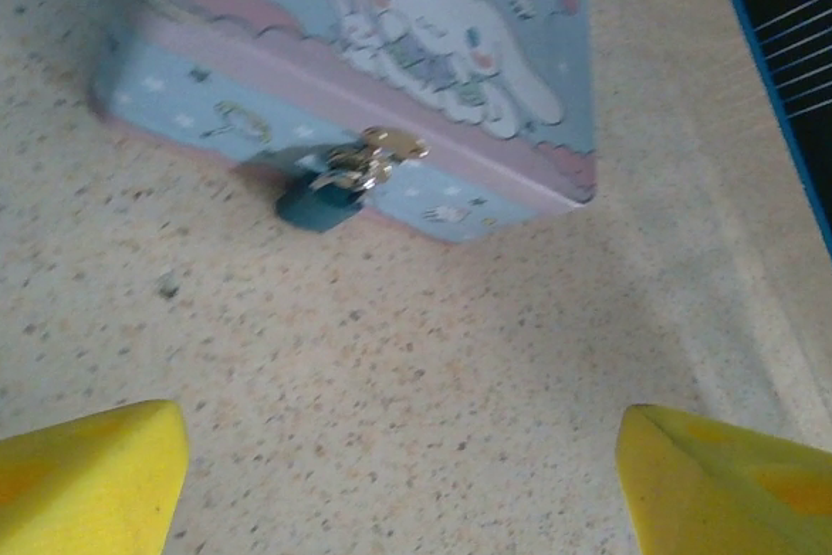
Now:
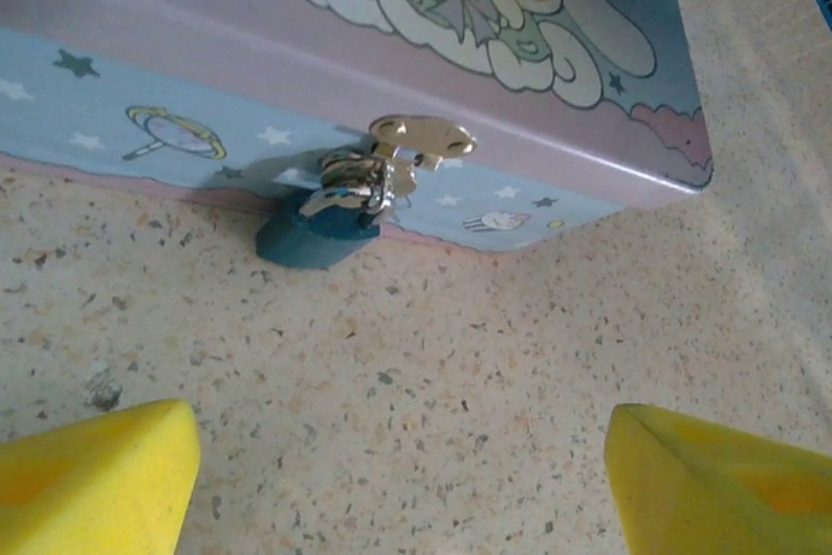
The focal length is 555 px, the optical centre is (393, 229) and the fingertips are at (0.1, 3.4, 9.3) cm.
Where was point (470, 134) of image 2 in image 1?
[427, 144]
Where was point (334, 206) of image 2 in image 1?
[333, 184]
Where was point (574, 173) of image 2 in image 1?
[494, 181]
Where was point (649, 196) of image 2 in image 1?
[548, 205]
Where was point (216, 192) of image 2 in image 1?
[254, 166]
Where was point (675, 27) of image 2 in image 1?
[584, 93]
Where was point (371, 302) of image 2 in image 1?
[351, 261]
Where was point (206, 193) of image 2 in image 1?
[247, 167]
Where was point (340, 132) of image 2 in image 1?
[344, 134]
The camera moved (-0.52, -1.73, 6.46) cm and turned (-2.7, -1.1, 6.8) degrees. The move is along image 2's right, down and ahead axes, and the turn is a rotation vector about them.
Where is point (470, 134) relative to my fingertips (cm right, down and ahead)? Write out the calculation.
Match in image 1: (427, 144)
Lens distortion: small
Without the rotation = (427, 144) rotated by (2.7, 1.1, -6.8) degrees = (426, 113)
Parallax in x = 426 − 470 = -44 px
Pixels from centre = 426 − 393 = 33 px
Depth = (focal length × move right − pixels from centre × move ahead) ÷ parallax = (555 × (-0.52) − 33 × 6.46) ÷ (-44) = (-288.6 − 213.18) ÷ (-44) = -501.78 ÷ (-44) = 11.4 cm
Right of the camera = (x − centre x) × depth ÷ focal length = (470 − 393) × 11.4 ÷ 555 = 1.6 cm
Down from the camera = (y − centre y) × depth ÷ focal length = (134 − 229) × 11.4 ÷ 555 = -2.0 cm
Offset = (right, down, depth) − fingertips = (1.6, -2.0, 11.4) − (0.1, 3.4, 9.3) = (1.5, -5.4, 2.1) cm
If I closed now, would that point be between the fingertips? no
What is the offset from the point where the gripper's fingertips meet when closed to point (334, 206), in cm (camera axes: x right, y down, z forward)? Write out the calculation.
Match in image 1: (333, 184)
Lens distortion: small
Without the rotation = (333, 184) rotated by (2.7, 1.1, -6.8) degrees = (337, 165)
Parallax in y = 165 − 206 = -41 px
Pixels from centre = 165 − 229 = -64 px
Depth = (focal length × move down − pixels from centre × move ahead) ÷ parallax = (555 × (-1.73) − (-64) × 6.46) ÷ (-41) = (-960.15 − (-413.44)) ÷ (-41) = -546.71 ÷ (-41) = 13.3 cm
Right of the camera = (x − centre x) × depth ÷ focal length = (334 − 393) × 13.3 ÷ 555 = -1.4 cm
Down from the camera = (y − centre y) × depth ÷ focal length = (206 − 229) × 13.3 ÷ 555 = -0.6 cm
Offset = (right, down, depth) − fingertips = (-1.4, -0.6, 13.3) − (0.1, 3.4, 9.3) = (-1.5, -4.0, 4.0) cm
If I closed now, would that point be between the fingertips? no
